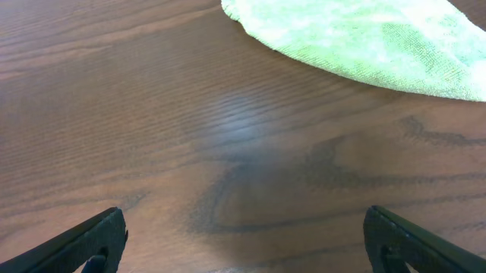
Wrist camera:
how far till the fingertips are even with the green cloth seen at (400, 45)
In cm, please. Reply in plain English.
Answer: Along the tool axis, the green cloth seen at (400, 45) sits beyond the tool tip by 14cm.
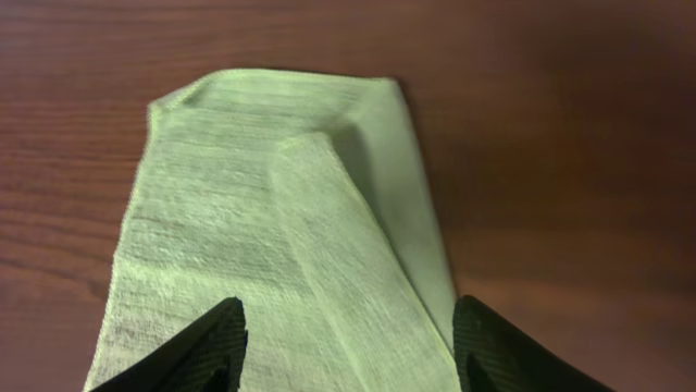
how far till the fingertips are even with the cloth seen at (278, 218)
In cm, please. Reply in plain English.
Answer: Along the tool axis, the cloth seen at (278, 218) sits beyond the tool tip by 11cm.
